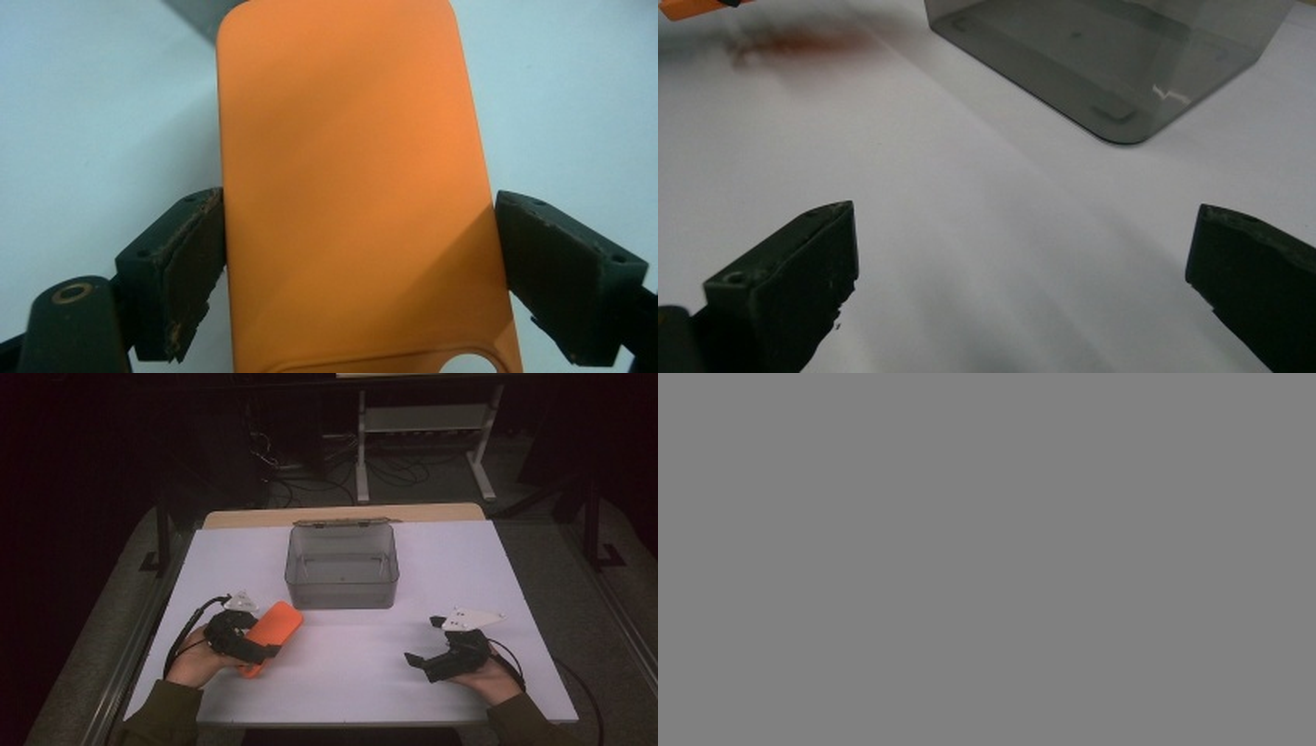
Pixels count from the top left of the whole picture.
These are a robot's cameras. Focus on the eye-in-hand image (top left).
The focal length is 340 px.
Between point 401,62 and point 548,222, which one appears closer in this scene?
point 548,222

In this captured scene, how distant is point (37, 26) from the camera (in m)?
0.177

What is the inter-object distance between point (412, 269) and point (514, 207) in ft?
0.093

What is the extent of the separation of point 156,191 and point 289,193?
0.099 meters

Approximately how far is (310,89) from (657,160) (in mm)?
202

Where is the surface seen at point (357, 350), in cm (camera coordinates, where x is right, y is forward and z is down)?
(0.7, 7.7, 3.8)

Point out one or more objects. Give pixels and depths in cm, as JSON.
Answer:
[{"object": "case", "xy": [350, 156], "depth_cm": 8.6}]

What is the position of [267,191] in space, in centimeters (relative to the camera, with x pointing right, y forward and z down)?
(-1.6, 8.5, 0.1)

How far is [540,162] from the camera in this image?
0.570 ft

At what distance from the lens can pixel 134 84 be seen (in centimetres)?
17.1

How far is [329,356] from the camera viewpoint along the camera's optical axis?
77 mm

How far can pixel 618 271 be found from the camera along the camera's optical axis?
5.7cm

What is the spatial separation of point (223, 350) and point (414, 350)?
9.2 cm

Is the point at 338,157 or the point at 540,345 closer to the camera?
the point at 338,157

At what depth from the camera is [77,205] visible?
150mm

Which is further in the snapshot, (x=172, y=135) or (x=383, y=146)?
(x=172, y=135)

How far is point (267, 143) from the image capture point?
0.087 metres

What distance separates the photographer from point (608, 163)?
17.7 cm
